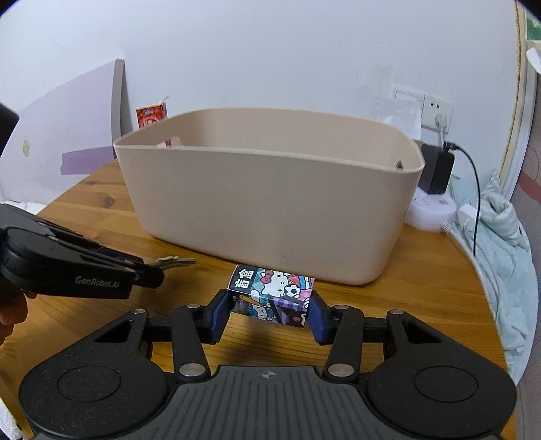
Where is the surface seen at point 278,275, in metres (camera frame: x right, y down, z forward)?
(0.005, 0.021, 0.139)

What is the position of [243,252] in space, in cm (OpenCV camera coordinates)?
(-2.3, 1.3, 22.3)

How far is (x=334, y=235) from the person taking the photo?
181 mm

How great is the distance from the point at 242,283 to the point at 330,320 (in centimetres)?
5.6

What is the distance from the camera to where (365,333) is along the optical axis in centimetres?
8.7

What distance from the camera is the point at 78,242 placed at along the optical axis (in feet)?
0.54

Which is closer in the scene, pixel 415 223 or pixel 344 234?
pixel 344 234

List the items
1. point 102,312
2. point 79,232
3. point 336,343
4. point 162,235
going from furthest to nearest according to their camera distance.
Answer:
point 79,232 → point 162,235 → point 102,312 → point 336,343

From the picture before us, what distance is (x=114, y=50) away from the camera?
0.54m

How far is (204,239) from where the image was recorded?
0.754 ft

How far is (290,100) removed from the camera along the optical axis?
0.57 m

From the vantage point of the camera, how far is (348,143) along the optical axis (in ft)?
1.03

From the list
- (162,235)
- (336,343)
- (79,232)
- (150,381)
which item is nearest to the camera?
(150,381)

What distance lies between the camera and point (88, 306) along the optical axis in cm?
19.6

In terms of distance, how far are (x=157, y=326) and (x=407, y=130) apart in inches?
21.51

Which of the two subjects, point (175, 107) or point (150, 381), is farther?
point (175, 107)

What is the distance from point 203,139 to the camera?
0.37 m

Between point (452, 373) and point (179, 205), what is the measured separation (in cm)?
21.8

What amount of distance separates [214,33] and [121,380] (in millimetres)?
734

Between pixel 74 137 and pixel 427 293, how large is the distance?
3.525 ft

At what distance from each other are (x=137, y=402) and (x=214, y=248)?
0.640 ft

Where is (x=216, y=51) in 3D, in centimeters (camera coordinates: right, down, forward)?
(-14.0, -49.4, 52.6)

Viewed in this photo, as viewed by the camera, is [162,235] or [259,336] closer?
[259,336]
